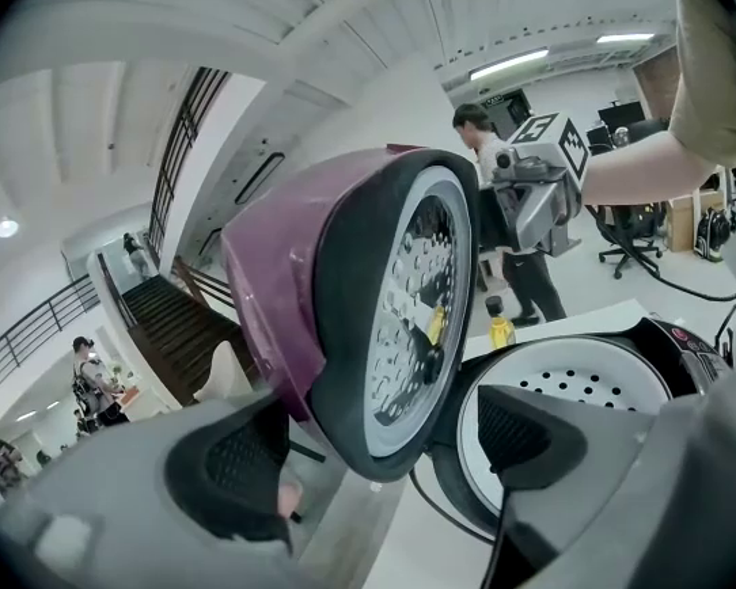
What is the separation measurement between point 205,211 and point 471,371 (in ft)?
13.351

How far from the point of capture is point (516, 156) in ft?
0.544

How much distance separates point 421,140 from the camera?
1.924 meters

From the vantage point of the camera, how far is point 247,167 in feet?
7.997

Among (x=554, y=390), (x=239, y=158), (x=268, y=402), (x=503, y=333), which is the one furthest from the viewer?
(x=239, y=158)

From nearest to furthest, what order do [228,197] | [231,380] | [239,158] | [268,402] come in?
1. [268,402]
2. [231,380]
3. [239,158]
4. [228,197]

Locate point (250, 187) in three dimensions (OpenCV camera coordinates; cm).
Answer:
(-166.5, -148.3, 247.2)

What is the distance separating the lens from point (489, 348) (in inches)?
16.56

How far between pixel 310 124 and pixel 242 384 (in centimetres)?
305.0

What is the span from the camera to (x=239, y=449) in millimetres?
48

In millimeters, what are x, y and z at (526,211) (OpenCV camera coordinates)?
(117, -62, 121)

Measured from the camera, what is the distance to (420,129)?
1.866 metres

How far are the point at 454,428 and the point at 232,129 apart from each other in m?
2.406

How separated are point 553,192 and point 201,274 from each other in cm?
409.3

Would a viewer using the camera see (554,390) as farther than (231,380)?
No

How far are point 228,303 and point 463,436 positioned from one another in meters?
3.526

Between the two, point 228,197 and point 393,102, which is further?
point 228,197

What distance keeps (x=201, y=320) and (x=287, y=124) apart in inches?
126.29

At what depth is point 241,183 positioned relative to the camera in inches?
106.48

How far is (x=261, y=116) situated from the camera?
4.562 ft

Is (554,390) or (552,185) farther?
(554,390)

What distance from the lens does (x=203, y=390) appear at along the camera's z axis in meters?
0.898

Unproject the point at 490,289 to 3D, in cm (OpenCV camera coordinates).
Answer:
(135.7, -4.9, 203.7)
